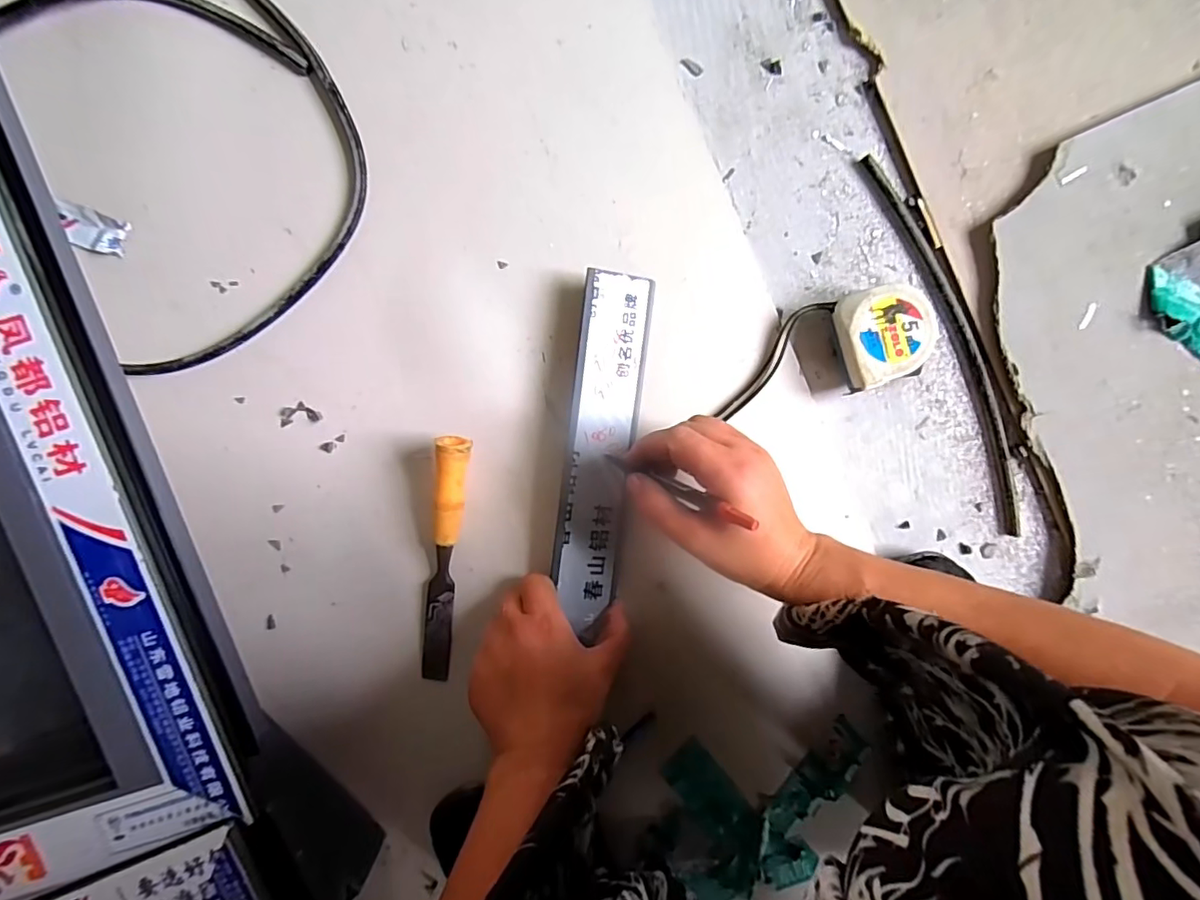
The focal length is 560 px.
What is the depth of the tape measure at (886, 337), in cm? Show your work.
Opposite edges: (839, 346), (936, 320)
True span ≈ 7.4 cm
Span in the image = √((936 − 839)² + (346 − 320)²) = 100 px
Depth = focal length × true span / span in the image = 560 × 7.4 / 100 = 41.4 cm
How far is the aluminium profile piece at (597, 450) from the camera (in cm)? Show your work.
Opposite edges: (621, 272), (578, 636)
True span ≈ 27.1 cm
Span in the image = √((621 − 578)² + (636 − 272)²) = 367 px
Depth = focal length × true span / span in the image = 560 × 27.1 / 367 = 41.4 cm
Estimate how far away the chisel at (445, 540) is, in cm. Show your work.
Opposite edges: (453, 434), (438, 682)
True span ≈ 18.8 cm
Span in the image = √((453 − 438)² + (682 − 434)²) = 248 px
Depth = focal length × true span / span in the image = 560 × 18.8 / 248 = 42.5 cm
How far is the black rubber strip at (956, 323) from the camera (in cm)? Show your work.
Opposite edges: (866, 154), (1021, 532)
True span ≈ 31.1 cm
Span in the image = √((1021 − 866)² + (532 − 154)²) = 409 px
Depth = focal length × true span / span in the image = 560 × 31.1 / 409 = 42.6 cm
